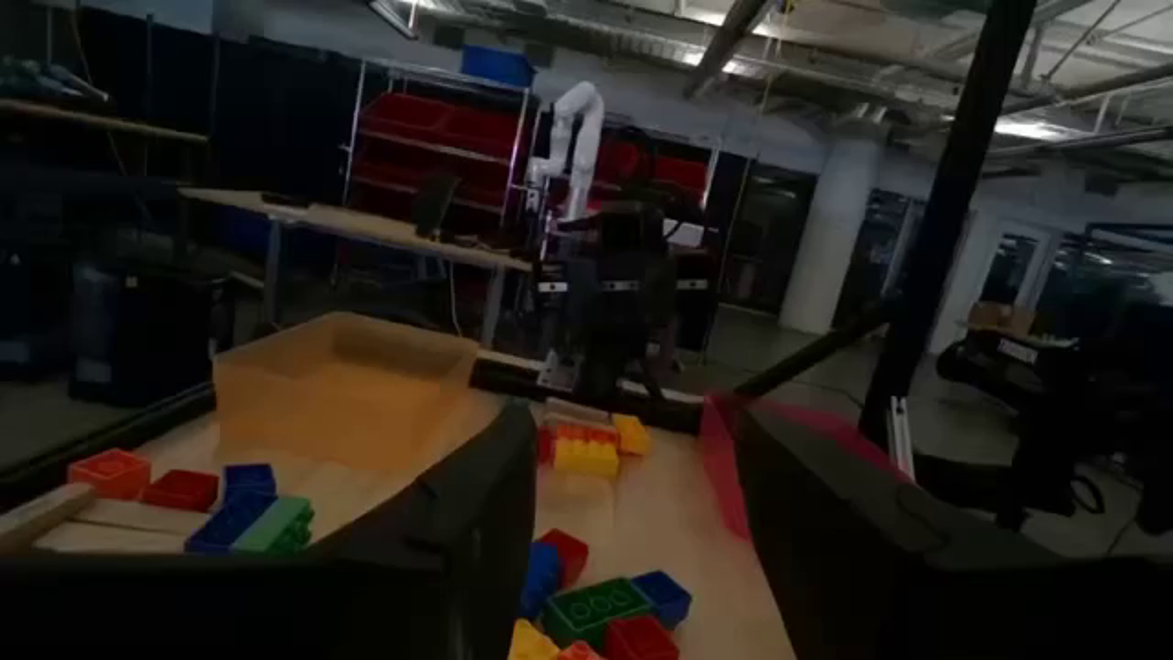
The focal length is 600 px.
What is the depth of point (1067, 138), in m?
4.763
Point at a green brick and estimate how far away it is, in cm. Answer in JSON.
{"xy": [580, 611], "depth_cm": 36.2}
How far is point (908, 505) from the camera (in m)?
0.069
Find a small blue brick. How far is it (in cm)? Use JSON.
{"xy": [669, 598], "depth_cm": 39.0}
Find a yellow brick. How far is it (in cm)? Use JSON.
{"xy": [633, 433], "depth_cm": 67.8}
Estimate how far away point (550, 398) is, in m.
0.731
